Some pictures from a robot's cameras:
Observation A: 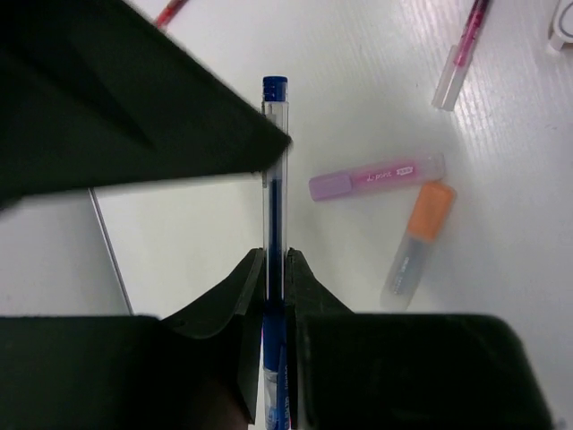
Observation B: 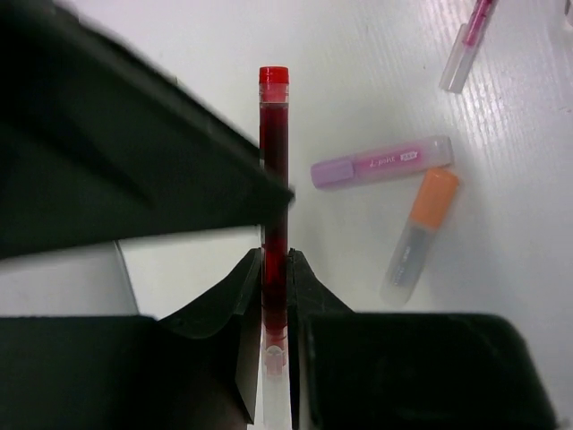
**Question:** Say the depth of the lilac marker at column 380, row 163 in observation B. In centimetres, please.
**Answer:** Roughly 27.9 centimeters.

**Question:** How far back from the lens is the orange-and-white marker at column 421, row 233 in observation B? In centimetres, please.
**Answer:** About 26.9 centimeters.

